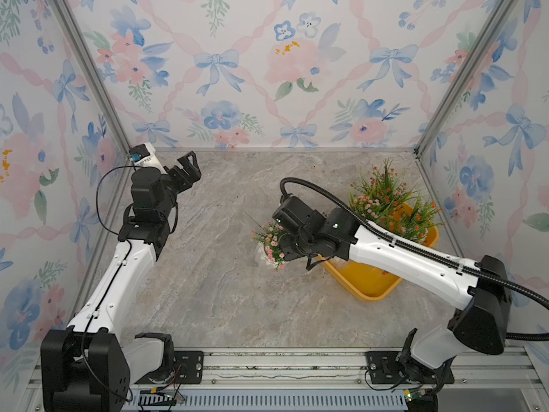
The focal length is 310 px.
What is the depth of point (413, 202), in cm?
89.1
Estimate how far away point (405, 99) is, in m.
1.091
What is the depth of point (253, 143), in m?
1.243
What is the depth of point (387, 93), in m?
1.073
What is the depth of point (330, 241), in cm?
52.9
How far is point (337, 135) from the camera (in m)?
1.222
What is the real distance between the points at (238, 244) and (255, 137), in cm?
45.4
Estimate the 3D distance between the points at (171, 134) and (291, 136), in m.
0.474
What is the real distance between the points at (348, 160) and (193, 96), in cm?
63.2
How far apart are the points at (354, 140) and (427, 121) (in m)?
0.269
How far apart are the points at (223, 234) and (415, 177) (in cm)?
74.1
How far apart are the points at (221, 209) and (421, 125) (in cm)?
83.2
